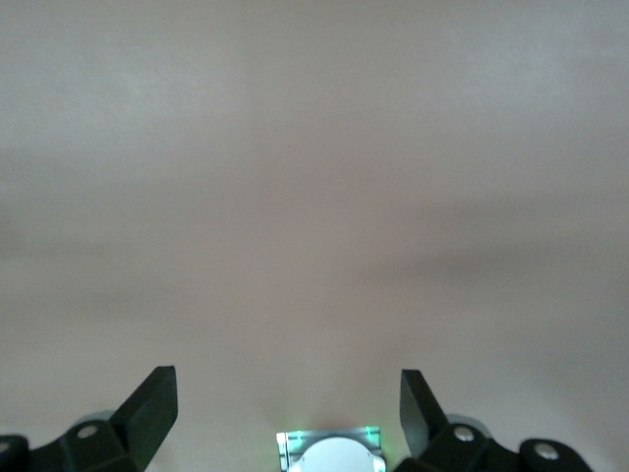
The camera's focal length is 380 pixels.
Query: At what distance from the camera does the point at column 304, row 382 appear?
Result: Approx. 69.3cm.
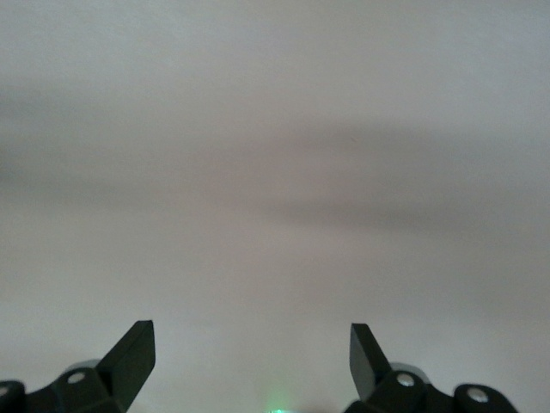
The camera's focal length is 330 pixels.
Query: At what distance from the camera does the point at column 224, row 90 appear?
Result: Approx. 39.7cm.
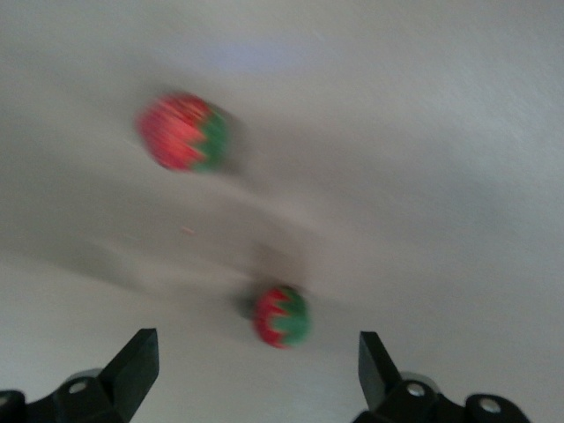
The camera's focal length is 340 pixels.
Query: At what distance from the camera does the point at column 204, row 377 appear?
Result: Approx. 23.1cm.
